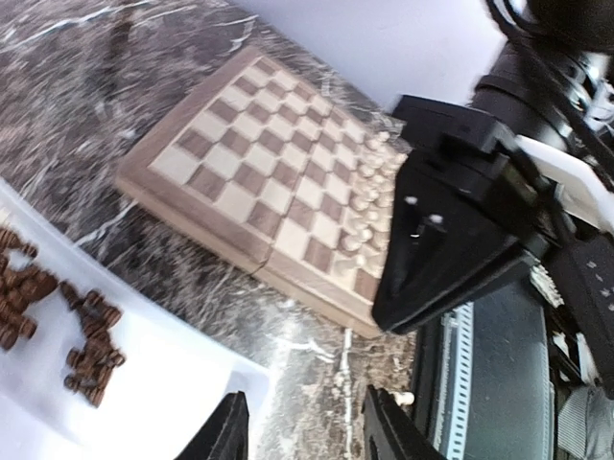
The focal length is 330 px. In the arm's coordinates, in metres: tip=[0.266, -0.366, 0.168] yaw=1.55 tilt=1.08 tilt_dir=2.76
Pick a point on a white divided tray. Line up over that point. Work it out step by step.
White divided tray: at (177, 373)
Going straight down, the gripper lands at: (189, 405)
Gap right in the picture ≈ -0.010 m
Gap up in the picture ≈ 0.022 m
Picture right, in the arm's axes = (cos(yaw), sin(yaw)) = (cos(1.55), sin(1.55)) = (0.021, 1.000)
Picture up, in the arm's axes = (-sin(yaw), cos(yaw)) = (-1.000, 0.021)
Move = gap right · picture right + gap up · picture up = -0.010 · (0.021, 1.000) + 0.022 · (-1.000, 0.021) = (-0.022, -0.010) m
New position = tip + move = (0.266, -0.366) + (-0.022, -0.010) = (0.244, -0.376) m
Length of the move = √((-0.022)² + (-0.010)²) = 0.024 m
Lined up before the move (within 0.02 m)? 0.024 ≥ 0.02, so no
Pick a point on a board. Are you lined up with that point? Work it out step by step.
Board: at (256, 168)
Going straight down, the gripper lands at: (189, 405)
Gap right in the picture ≈ 0.030 m
Gap up in the picture ≈ 0.209 m
Picture right, in the arm's axes = (cos(yaw), sin(yaw)) = (cos(1.55), sin(1.55)) = (0.021, 1.000)
Picture up, in the arm's axes = (-sin(yaw), cos(yaw)) = (-1.000, 0.021)
Move = gap right · picture right + gap up · picture up = 0.030 · (0.021, 1.000) + 0.209 · (-1.000, 0.021) = (-0.208, 0.034) m
New position = tip + move = (0.266, -0.366) + (-0.208, 0.034) = (0.058, -0.332) m
Length of the move = √((-0.208)² + 0.034²) = 0.211 m
Lined up (within 0.02 m)? 0.211 ≥ 0.02, so no
